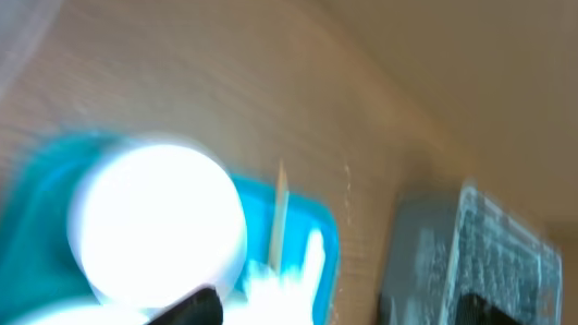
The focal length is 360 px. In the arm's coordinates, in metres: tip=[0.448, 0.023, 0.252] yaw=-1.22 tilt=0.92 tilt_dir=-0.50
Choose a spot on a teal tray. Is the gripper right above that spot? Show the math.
Teal tray: pixel (37, 277)
Where the gripper would land: (121, 243)
Gap right in the image ≈ -0.043 m
Gap up in the image ≈ -0.024 m
Image right, in the arm's axes = (cos(yaw), sin(yaw)) = (cos(-1.22), sin(-1.22)) = (0.344, -0.939)
Image up, in the arm's axes = (-sin(yaw), cos(yaw)) = (0.939, 0.344)
Move = gap right * image right + gap up * image up = -0.043 * (0.344, -0.939) + (-0.024) * (0.939, 0.344) = (-0.037, 0.032) m
Target = tip + move = (0.448, 0.023) + (-0.037, 0.032) = (0.411, 0.055) m
Length of the move = sqrt((-0.037)^2 + 0.032^2) = 0.049 m
Lined up (within 0.02 m)? 0.049 >= 0.02, so no
